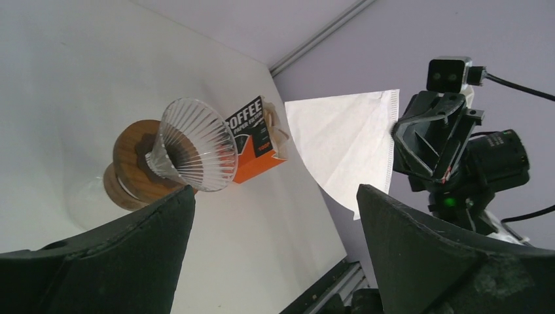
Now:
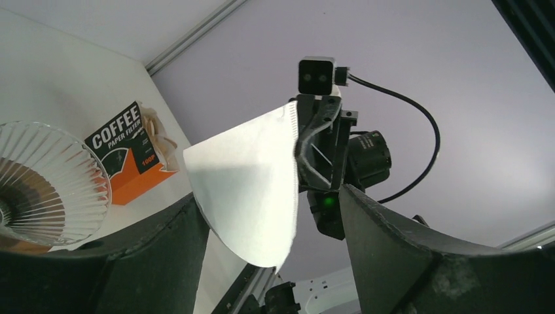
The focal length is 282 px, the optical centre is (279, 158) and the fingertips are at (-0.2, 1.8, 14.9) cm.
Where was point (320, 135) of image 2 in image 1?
[433, 128]
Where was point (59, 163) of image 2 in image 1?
[205, 133]
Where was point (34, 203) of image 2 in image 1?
[186, 161]
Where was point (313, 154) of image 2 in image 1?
[417, 141]
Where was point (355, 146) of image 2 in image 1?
[480, 144]
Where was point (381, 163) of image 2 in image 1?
[515, 162]
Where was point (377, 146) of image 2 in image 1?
[508, 143]
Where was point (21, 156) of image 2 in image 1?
[184, 125]
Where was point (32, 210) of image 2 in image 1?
[184, 166]
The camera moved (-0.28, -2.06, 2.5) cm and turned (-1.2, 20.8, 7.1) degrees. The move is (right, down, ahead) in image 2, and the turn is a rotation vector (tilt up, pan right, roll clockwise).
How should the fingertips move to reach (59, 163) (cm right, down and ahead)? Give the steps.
Same point in image 1: (205, 133)
Lens distortion: small
With the camera's turn undone = (205, 133) rotated by (1.2, -20.8, -7.1) degrees = (74, 140)
Disparity in y = 140 - 163 = -23 px
Pixels from centre = 140 - 158 = -18 px
Depth = (focal length · move down - pixels from centre · move ahead) / disparity = (282 · (-2.06) - (-18) · 2.5) / (-23) = (-580.92 - (-45)) / (-23) = -535.92 / (-23) = 23.3 cm
Right of the camera ≈ -18.4 cm
Down from the camera ≈ 0.4 cm
Offset = (right, down, depth) - fingertips = (-18.4, 0.4, 23.3) - (-0.2, 1.8, 14.9) = (-18.2, -1.4, 8.4) cm
Is that point where the fingertips would close? no
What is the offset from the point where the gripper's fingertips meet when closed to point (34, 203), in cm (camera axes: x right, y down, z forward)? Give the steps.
Same point in image 1: (186, 161)
Lens distortion: small
With the camera's turn undone = (186, 161) rotated by (1.2, -20.8, -7.1) degrees = (52, 176)
Disparity in y = 176 - 203 = -27 px
Pixels from centre = 176 - 158 = 18 px
Depth = (focal length · move down - pixels from centre · move ahead) / disparity = (282 · (-2.06) - 18 · 2.5) / (-27) = (-580.92 - 45) / (-27) = -625.92 / (-27) = 23.2 cm
Right of the camera ≈ -20.4 cm
Down from the camera ≈ 3.8 cm
Offset = (right, down, depth) - fingertips = (-20.4, 3.8, 23.2) - (-0.2, 1.8, 14.9) = (-20.2, 2.0, 8.3) cm
Is that point where the fingertips would close? no
